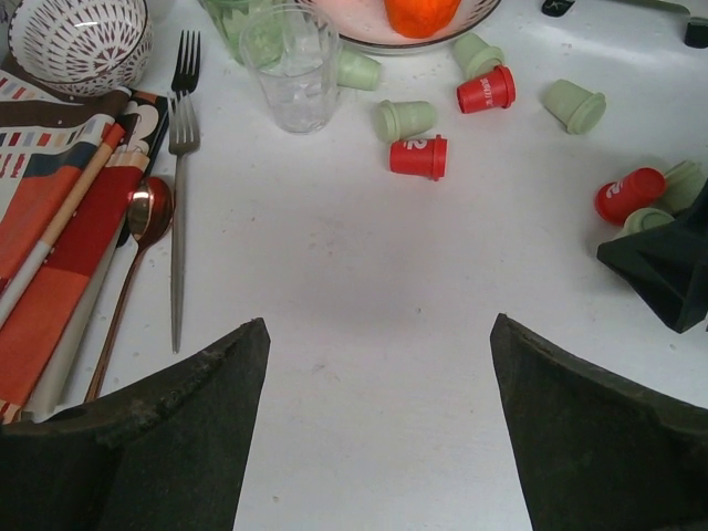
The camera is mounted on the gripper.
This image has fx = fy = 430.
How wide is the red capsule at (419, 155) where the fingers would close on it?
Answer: ~2.7 cm
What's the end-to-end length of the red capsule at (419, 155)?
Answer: ~4.4 cm
